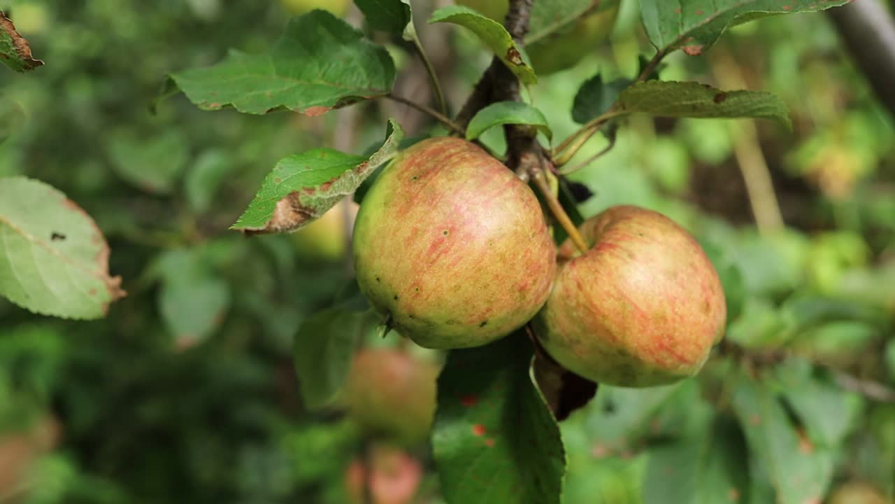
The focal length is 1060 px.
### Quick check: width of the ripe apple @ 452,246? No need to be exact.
64 mm

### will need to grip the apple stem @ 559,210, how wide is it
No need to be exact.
4 mm

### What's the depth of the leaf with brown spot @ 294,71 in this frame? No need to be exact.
372 mm

